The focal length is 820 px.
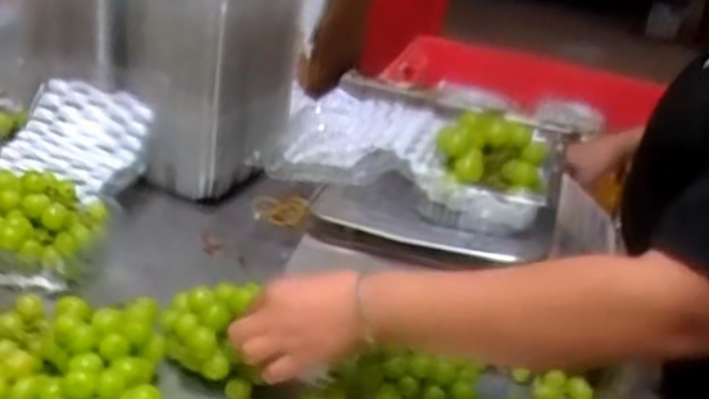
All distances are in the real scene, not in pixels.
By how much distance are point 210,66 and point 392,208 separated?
26.6 cm

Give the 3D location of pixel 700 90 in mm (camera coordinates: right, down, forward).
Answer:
(266, -84, 665)

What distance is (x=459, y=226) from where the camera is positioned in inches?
33.84

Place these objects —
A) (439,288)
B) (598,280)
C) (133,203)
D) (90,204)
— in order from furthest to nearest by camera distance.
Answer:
1. (133,203)
2. (90,204)
3. (439,288)
4. (598,280)

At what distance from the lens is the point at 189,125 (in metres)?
0.946

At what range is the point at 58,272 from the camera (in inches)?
30.40

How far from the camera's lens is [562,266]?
57.4 centimetres

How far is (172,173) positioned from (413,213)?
32.0 centimetres

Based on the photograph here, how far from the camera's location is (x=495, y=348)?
0.612 meters

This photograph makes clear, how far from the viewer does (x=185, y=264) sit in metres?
0.940

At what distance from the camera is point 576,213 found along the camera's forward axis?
99.2 centimetres

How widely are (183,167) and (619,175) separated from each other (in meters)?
0.593

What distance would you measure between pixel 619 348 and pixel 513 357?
0.264 feet

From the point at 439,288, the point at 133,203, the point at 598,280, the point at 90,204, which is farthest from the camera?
the point at 133,203

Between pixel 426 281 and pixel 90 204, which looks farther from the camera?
pixel 90 204

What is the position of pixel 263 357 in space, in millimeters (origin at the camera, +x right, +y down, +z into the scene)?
(-76, 132, 678)

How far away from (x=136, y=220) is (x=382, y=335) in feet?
1.373

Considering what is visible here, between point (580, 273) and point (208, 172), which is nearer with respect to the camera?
point (580, 273)

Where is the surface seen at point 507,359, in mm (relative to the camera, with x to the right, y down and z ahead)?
(113, 120, 622)

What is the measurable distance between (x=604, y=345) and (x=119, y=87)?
1.954 ft

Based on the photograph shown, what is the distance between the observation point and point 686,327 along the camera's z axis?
543 mm

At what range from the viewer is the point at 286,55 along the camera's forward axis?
1.028 meters

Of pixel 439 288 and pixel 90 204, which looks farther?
pixel 90 204
